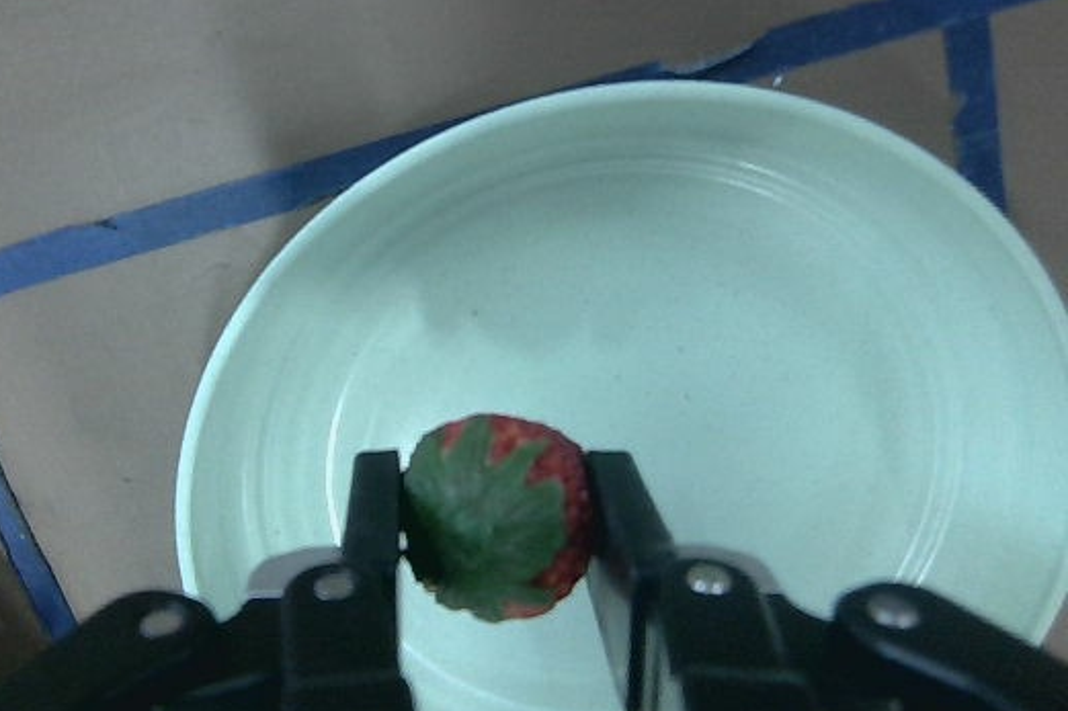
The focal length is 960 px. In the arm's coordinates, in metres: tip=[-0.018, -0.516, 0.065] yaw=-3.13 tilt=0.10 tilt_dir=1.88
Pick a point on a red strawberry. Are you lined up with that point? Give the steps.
Red strawberry: pixel (497, 521)
Spot straight below the gripper: (497, 505)
Gap right in the image: about -0.001 m
Gap up in the image: about 0.009 m
Image right, in the arm's axes = (cos(yaw), sin(yaw)) = (cos(-3.13), sin(-3.13)) = (-1.000, -0.012)
Image up, in the arm's axes = (-sin(yaw), cos(yaw)) = (0.012, -1.000)
Move = gap right * image right + gap up * image up = -0.001 * (-1.000, -0.012) + 0.009 * (0.012, -1.000) = (0.001, -0.009) m
Goal = tip + move = (-0.018, -0.516) + (0.001, -0.009) = (-0.017, -0.525) m
Length of the move = sqrt(0.001^2 + (-0.009)^2) = 0.009 m
Lined up (within 0.02 m)? 0.009 < 0.02, so yes
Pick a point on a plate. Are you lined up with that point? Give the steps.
Plate: pixel (732, 285)
Spot straight below the gripper: (497, 505)
Gap right in the image: about 0.056 m
Gap up in the image: about 0.018 m
Image right, in the arm's axes = (cos(yaw), sin(yaw)) = (cos(-3.13), sin(-3.13)) = (-1.000, -0.012)
Image up, in the arm's axes = (-sin(yaw), cos(yaw)) = (0.012, -1.000)
Move = gap right * image right + gap up * image up = 0.056 * (-1.000, -0.012) + 0.018 * (0.012, -1.000) = (-0.056, -0.019) m
Goal = tip + move = (-0.018, -0.516) + (-0.056, -0.019) = (-0.074, -0.535) m
Length of the move = sqrt((-0.056)^2 + (-0.019)^2) = 0.059 m
Lined up (within 0.02 m)? 0.059 >= 0.02, so no
